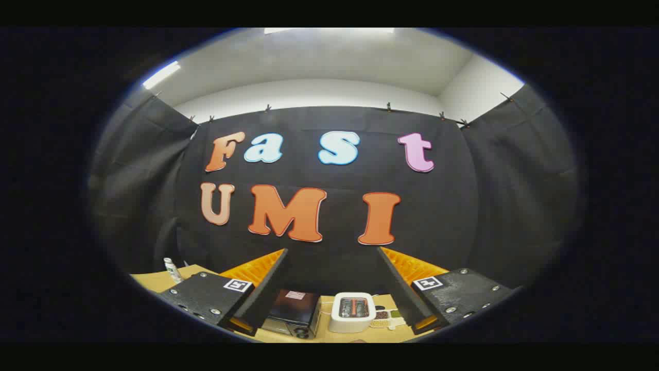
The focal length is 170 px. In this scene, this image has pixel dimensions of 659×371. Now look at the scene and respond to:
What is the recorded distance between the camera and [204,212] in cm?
87.6

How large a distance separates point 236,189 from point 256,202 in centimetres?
18.1

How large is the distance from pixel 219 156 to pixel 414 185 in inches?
51.06

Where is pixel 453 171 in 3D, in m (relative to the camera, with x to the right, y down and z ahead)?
(0.791, -0.159, 0.907)

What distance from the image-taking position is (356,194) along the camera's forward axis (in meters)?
0.869

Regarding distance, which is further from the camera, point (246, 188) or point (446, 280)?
point (246, 188)

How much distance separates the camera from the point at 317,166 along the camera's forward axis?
91.2 centimetres

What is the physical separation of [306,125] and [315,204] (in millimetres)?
580

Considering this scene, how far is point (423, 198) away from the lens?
86.6 centimetres

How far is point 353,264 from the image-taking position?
780mm

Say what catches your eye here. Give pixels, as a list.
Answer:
- white toaster (352, 310)
- small white bottle (172, 269)
- toaster oven (293, 312)
- table (154, 281)

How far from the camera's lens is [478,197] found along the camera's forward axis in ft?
2.848

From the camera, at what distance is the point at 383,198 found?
86.4 cm

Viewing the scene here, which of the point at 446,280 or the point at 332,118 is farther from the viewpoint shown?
the point at 332,118

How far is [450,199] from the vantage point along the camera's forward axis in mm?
864

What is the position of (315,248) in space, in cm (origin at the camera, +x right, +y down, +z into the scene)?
(-9.3, 32.6, 80.6)

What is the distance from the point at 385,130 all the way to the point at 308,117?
0.510m
